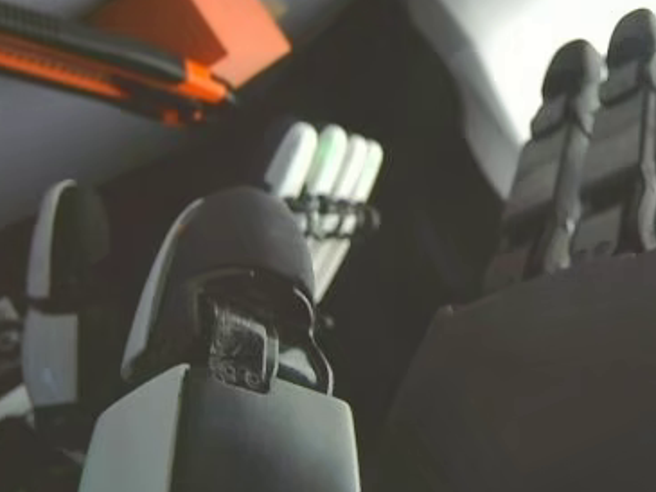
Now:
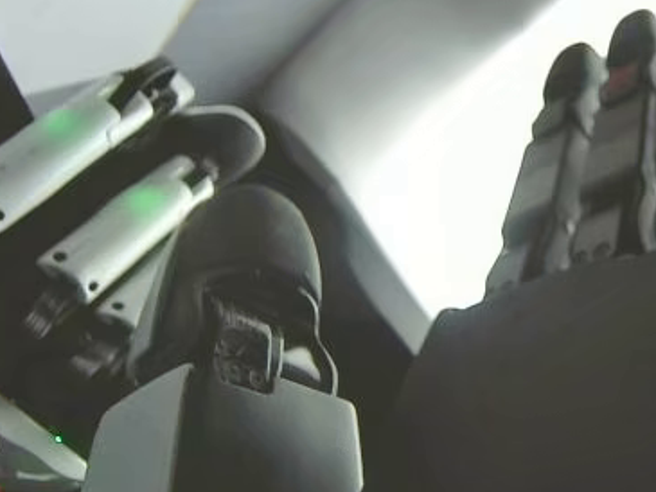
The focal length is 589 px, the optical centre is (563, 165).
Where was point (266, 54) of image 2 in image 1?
out of view
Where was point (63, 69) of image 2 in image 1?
out of view
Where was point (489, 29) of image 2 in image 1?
out of view
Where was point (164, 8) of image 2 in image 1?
out of view
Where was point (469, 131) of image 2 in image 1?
out of view
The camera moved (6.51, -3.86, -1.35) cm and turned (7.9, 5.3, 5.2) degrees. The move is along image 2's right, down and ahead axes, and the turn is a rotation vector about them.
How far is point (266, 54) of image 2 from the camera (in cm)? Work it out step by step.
Same point in image 1: out of view, so can't triangulate
Depth ≈ 44.1 cm
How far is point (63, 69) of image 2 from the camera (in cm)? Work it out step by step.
Same point in image 1: out of view, so can't triangulate
Depth ≈ 27.4 cm
